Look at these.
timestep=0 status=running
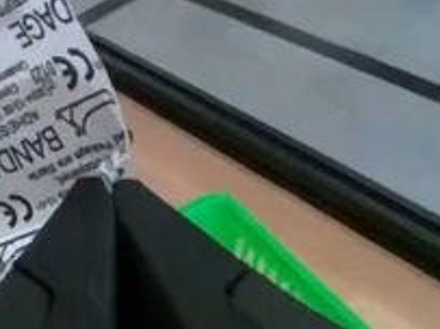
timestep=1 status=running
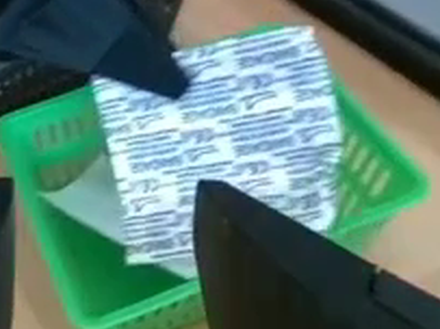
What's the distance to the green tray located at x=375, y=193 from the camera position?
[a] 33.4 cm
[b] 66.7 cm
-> [a]
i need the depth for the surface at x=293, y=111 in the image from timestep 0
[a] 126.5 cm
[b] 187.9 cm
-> [b]
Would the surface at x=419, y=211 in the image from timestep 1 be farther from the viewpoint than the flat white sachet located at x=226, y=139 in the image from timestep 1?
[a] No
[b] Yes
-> [b]
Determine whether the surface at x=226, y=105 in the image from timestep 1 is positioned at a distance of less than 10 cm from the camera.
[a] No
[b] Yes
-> [a]
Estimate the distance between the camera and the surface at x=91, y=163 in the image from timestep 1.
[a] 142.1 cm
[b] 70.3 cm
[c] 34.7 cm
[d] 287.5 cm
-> [c]
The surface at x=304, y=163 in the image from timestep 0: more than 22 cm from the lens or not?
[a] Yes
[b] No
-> [a]
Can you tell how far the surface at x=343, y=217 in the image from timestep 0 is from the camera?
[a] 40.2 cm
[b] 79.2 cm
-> [a]
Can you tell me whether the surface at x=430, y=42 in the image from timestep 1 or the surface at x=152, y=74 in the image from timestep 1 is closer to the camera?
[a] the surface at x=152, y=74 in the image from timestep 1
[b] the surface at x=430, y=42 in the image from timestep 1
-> [a]
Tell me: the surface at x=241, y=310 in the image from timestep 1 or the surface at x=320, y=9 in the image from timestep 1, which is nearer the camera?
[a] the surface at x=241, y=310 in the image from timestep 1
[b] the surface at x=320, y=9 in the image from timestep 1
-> [a]
